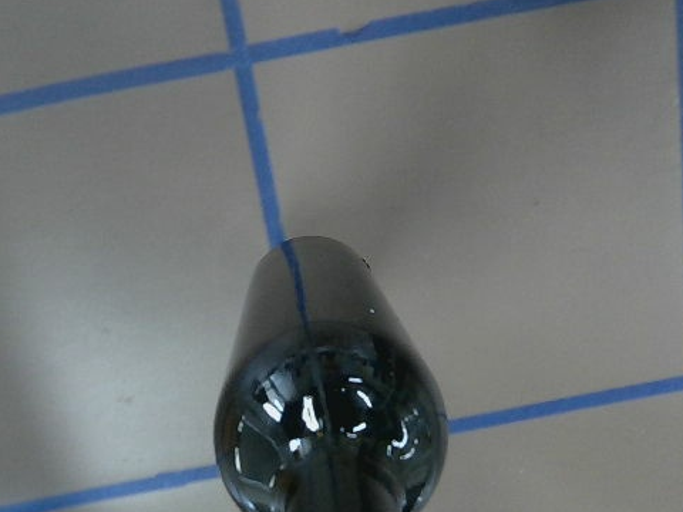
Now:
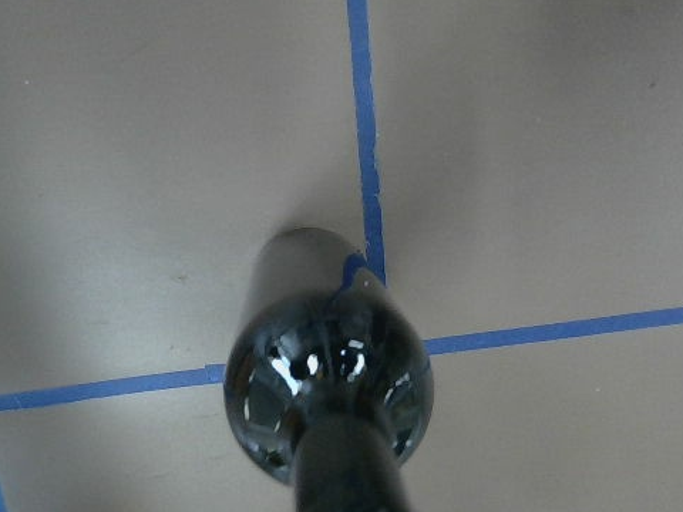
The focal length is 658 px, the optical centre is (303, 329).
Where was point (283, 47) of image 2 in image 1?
[201, 195]
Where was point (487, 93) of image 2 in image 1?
[388, 219]
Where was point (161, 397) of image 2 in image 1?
[119, 503]
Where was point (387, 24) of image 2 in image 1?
[292, 168]
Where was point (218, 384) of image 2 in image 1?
[170, 489]
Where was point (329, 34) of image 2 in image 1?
[241, 181]
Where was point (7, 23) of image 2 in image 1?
out of view
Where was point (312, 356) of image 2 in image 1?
moved
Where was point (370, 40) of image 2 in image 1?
[278, 183]
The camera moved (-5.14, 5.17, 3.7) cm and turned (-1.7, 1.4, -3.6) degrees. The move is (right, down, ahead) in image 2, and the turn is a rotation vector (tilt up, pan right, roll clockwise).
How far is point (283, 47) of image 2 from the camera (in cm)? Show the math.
In image 1: (201, 195)
Lens distortion: small
Without the rotation = (201, 195) rotated by (1.7, -1.4, 3.6) degrees = (193, 167)
Parallax in y = 167 - 47 = 120 px
Pixels from centre = 167 - 329 = -162 px
Depth = (focal length · move down - pixels from centre · move ahead) / parallax = (658 · 5.17 - (-162) · 3.7) / 120 = (3401.86 - (-599.4)) / 120 = 4001.26 / 120 = 33.3 cm
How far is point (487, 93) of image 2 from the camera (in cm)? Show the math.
In image 1: (388, 219)
Lens distortion: small
Without the rotation = (388, 219) rotated by (1.7, -1.4, 3.6) degrees = (379, 204)
Parallax in y = 204 - 93 = 111 px
Pixels from centre = 204 - 329 = -125 px
Depth = (focal length · move down - pixels from centre · move ahead) / parallax = (658 · 5.17 - (-125) · 3.7) / 111 = (3401.86 - (-462.5)) / 111 = 3864.36 / 111 = 34.8 cm
